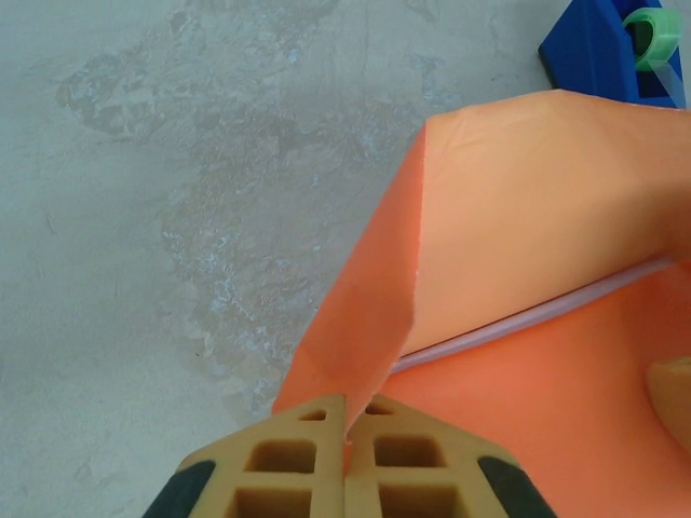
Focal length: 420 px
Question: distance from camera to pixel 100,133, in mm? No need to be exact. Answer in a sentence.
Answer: In this image, the depth of pixel 100,133 is roughly 296 mm.

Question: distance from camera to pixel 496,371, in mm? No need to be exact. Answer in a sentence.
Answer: In this image, the depth of pixel 496,371 is roughly 122 mm.

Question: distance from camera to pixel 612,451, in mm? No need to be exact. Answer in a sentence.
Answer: In this image, the depth of pixel 612,451 is roughly 112 mm.

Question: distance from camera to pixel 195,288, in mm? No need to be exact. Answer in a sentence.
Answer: In this image, the depth of pixel 195,288 is roughly 265 mm.

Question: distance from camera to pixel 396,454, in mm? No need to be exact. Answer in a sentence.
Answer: In this image, the depth of pixel 396,454 is roughly 72 mm.

